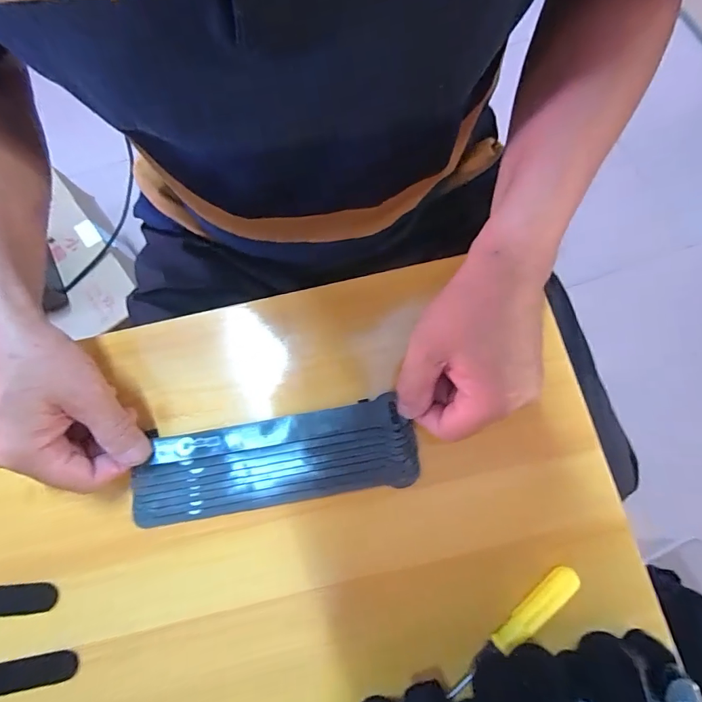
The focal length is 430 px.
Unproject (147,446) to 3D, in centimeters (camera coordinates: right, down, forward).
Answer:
(-14.2, 6.7, 29.5)

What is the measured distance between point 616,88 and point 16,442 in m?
0.418

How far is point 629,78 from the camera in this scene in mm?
279

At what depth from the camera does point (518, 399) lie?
0.259m

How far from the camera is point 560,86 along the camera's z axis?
10.59 inches

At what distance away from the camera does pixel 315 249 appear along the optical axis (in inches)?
16.85

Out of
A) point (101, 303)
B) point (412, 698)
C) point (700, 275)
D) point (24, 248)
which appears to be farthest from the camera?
point (700, 275)

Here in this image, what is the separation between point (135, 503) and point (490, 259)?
28.3cm

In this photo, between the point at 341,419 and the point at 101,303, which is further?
the point at 101,303

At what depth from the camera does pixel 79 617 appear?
33.8 cm

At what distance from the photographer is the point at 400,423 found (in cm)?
30.9

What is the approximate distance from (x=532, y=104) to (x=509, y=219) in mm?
90

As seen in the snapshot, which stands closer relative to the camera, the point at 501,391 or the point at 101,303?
the point at 501,391

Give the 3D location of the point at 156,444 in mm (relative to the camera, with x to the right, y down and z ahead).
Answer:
(-139, 67, 301)

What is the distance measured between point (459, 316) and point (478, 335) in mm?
16

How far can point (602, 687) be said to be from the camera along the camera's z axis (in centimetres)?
25.4

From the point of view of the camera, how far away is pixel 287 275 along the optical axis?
16.56 inches

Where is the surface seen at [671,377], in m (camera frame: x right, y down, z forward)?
(0.908, 0.076, 1.262)

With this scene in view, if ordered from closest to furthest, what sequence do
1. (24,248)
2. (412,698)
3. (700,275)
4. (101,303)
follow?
(412,698) → (24,248) → (101,303) → (700,275)

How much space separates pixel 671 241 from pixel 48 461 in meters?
1.636

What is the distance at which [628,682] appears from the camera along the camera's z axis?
0.824 ft

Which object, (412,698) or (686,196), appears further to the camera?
(686,196)

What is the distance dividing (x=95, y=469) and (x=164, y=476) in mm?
44
